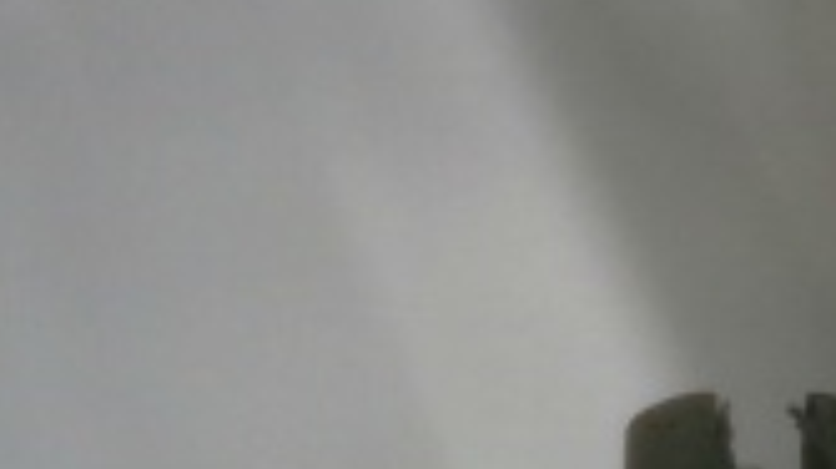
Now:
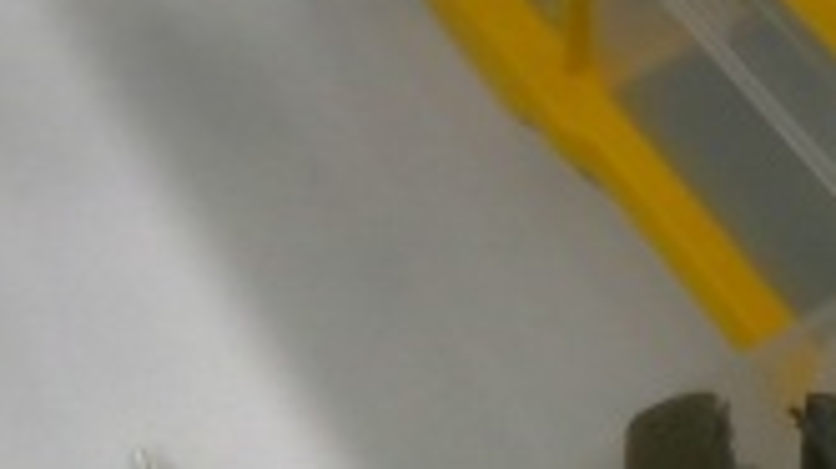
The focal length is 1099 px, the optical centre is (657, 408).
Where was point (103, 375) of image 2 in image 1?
[481, 417]
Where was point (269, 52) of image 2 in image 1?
[708, 18]
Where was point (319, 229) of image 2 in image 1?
[754, 265]
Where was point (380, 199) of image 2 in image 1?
[831, 237]
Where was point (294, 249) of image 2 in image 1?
[722, 287]
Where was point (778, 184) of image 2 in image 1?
out of view
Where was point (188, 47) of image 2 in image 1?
out of view
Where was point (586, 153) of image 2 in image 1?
out of view
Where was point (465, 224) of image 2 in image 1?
out of view
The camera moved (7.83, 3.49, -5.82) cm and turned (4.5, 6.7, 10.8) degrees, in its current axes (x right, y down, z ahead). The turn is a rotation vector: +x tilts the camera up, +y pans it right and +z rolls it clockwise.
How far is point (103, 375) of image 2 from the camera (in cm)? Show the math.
Same point in image 1: (481, 417)
Lens distortion: small
With the camera's turn undone = (481, 417) rotated by (-4.5, -6.7, -10.8) degrees = (359, 551)
Disparity in x = 359 - 103 = 256 px
Pixels from centre = 359 - 657 = -298 px
Depth = (focal length * move right - pixels from centre * move ahead) / disparity = (1099 * 7.83 - (-298) * (-5.82)) / 256 = (8605.17 - 1734.36) / 256 = 6870.81 / 256 = 26.8 cm
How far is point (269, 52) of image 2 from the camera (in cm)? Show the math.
Same point in image 1: (708, 18)
Lens distortion: small
With the camera's turn undone = (708, 18) rotated by (-4.5, -6.7, -10.8) degrees = (516, 120)
Disparity in x = 516 - 269 = 247 px
Pixels from centre = 516 - 657 = -141 px
Depth = (focal length * move right - pixels from centre * move ahead) / disparity = (1099 * 7.83 - (-141) * (-5.82)) / 247 = (8605.17 - 820.62) / 247 = 7784.55 / 247 = 31.5 cm
